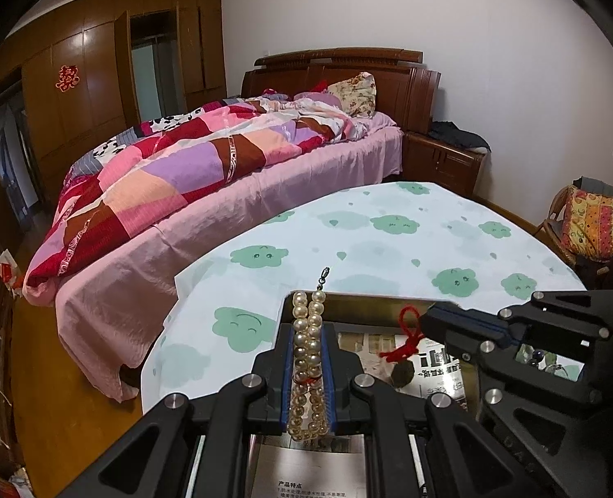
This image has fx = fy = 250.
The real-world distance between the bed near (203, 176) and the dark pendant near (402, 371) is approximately 76 centimeters.
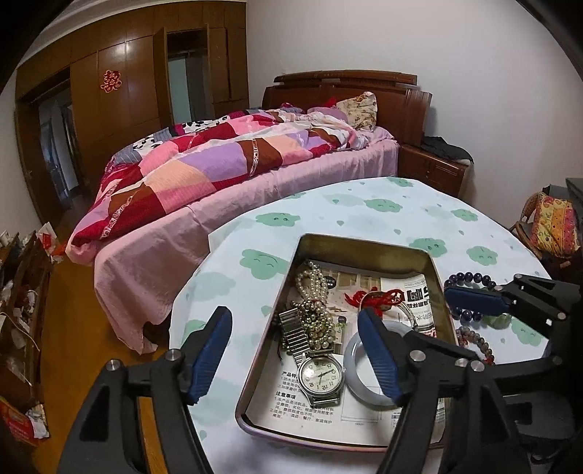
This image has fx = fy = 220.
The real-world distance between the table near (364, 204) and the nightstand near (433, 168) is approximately 132 centimeters.
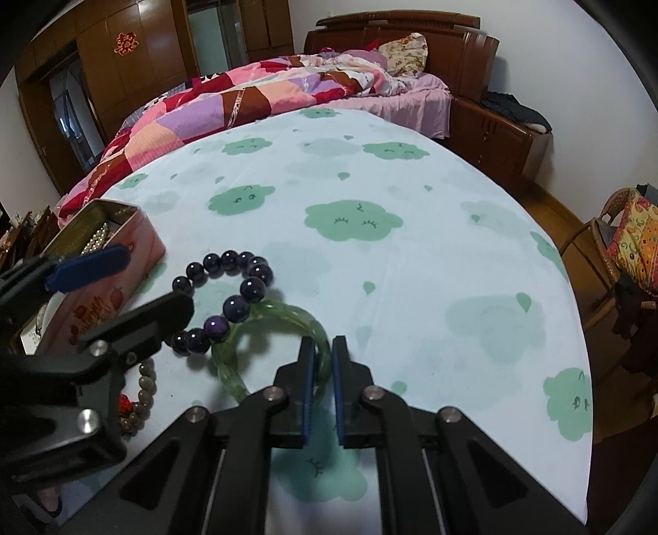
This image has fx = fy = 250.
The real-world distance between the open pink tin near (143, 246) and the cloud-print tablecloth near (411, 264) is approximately 20 centimeters.
